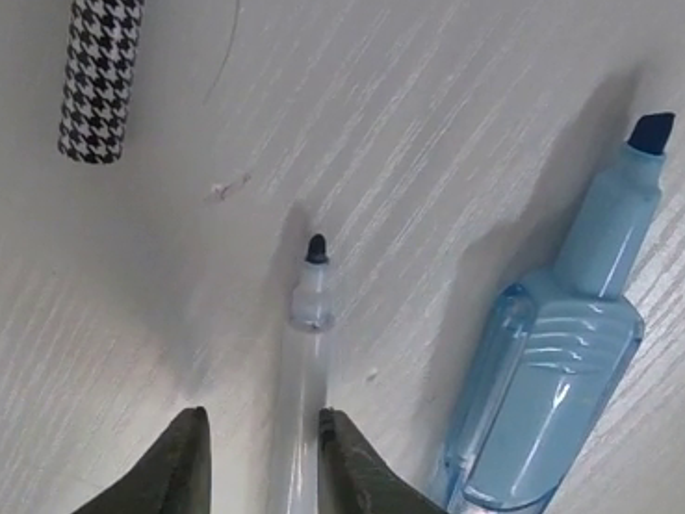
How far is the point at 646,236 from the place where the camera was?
0.15 metres

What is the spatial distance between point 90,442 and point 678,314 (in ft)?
0.39

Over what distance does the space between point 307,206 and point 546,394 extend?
0.184 feet

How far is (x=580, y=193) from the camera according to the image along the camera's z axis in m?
0.14

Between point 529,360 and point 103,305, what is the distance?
77mm

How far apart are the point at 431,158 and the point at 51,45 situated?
0.201ft

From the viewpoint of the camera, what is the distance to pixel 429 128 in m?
0.13

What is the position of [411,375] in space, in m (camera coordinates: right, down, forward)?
(0.013, 0.024, 0.158)

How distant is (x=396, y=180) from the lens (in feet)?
0.44

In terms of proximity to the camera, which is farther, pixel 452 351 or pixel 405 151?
pixel 452 351

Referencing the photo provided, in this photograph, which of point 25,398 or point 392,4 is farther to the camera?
point 25,398

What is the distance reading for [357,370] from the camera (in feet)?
0.51

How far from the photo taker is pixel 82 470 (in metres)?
0.16

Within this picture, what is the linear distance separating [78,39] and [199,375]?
2.61 inches

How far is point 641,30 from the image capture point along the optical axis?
0.13 meters

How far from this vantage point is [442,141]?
0.434 feet

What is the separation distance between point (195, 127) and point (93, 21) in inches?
0.90

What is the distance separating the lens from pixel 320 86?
12.4 centimetres

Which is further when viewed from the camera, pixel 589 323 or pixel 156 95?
pixel 589 323

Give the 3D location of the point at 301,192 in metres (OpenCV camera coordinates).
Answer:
(-0.007, -0.010, 0.133)

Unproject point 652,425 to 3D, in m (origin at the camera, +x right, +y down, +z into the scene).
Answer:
(0.066, 0.037, 0.175)
